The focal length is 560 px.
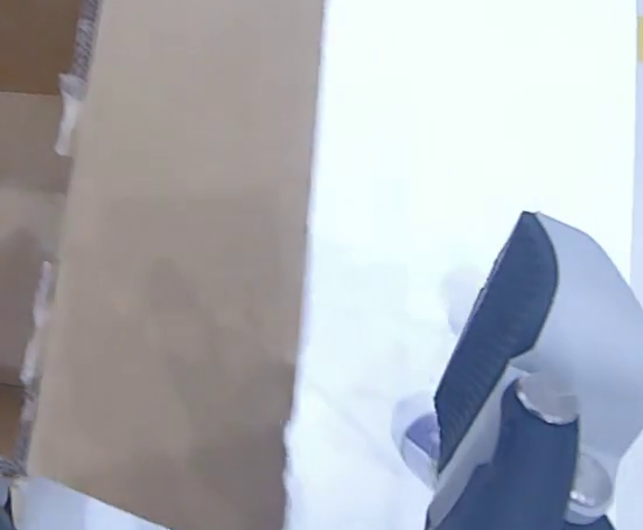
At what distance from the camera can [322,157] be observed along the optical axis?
401 millimetres

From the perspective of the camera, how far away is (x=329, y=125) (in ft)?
1.322

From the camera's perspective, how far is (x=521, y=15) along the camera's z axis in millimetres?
420

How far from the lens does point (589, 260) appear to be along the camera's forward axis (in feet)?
0.311

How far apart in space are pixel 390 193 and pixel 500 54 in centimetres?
13.5

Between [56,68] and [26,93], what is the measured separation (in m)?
0.061

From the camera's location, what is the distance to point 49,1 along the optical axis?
0.264m

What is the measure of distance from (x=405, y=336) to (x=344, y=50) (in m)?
0.207

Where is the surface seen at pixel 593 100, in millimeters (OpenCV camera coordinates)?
(196, -116, 419)

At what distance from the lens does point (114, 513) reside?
374mm

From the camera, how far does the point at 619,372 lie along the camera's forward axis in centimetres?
8.7

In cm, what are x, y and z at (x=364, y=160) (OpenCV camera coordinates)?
(2.9, -7.0, 40.3)

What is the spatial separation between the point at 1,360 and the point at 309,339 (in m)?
0.208

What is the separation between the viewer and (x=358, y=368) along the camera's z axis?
391mm

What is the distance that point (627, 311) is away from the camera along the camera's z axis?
90 mm

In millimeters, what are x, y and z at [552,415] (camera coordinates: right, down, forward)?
(30, 20, 81)
